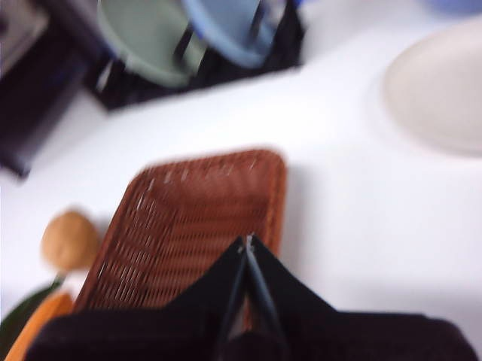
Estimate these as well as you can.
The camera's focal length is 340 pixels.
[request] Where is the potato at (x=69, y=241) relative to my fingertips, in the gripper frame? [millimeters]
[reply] left by 200, down by 131 and forward by 228
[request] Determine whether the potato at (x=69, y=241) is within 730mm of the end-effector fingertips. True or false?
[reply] True.
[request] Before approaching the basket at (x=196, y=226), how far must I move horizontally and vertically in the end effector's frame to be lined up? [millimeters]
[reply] left by 59 and down by 120
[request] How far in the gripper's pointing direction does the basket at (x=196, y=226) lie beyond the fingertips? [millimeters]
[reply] 241
